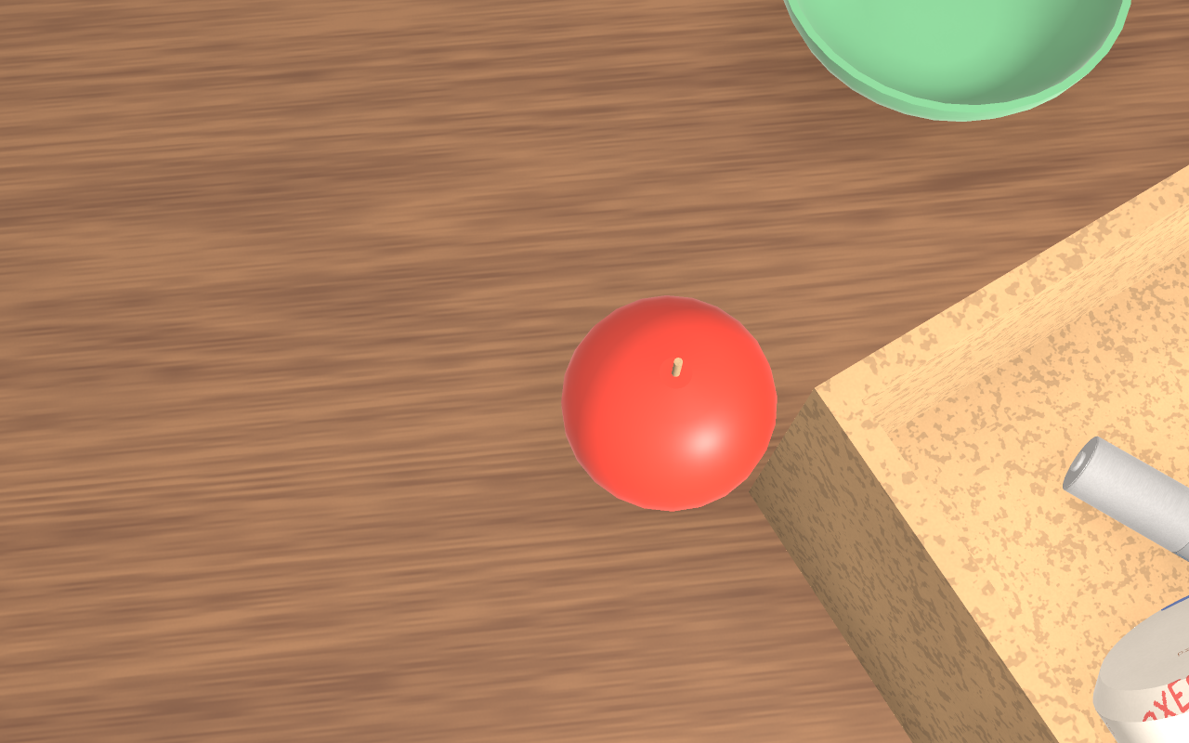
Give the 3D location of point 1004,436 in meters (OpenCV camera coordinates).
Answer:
(0.141, 0.022, 0.403)

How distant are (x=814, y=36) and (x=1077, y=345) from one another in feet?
0.471

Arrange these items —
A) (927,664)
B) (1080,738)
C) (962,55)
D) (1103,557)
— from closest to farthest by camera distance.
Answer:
(1080,738), (927,664), (1103,557), (962,55)

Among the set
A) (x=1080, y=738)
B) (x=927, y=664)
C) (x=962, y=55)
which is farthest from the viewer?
(x=962, y=55)

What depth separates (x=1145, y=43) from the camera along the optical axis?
0.456m

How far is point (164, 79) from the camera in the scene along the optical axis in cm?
44.7

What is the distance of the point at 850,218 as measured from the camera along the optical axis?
1.415 ft

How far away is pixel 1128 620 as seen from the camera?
1.260ft

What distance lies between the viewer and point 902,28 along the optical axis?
45.2cm

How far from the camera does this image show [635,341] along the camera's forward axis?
35.1cm

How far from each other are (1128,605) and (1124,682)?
0.063m

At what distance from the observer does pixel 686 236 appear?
429mm

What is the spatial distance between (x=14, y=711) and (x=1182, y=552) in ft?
1.244

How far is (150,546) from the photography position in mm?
392

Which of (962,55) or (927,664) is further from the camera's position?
(962,55)

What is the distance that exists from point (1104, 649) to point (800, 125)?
213mm

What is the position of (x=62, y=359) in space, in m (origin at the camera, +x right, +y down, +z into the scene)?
(-0.187, -0.004, 0.412)

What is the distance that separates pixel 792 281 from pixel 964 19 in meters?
0.130

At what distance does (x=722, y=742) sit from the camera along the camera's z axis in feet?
1.227

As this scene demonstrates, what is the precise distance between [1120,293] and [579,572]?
0.218 metres

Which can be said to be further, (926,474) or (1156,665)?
(926,474)

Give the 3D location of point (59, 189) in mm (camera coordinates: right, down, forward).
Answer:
(-197, -67, 432)
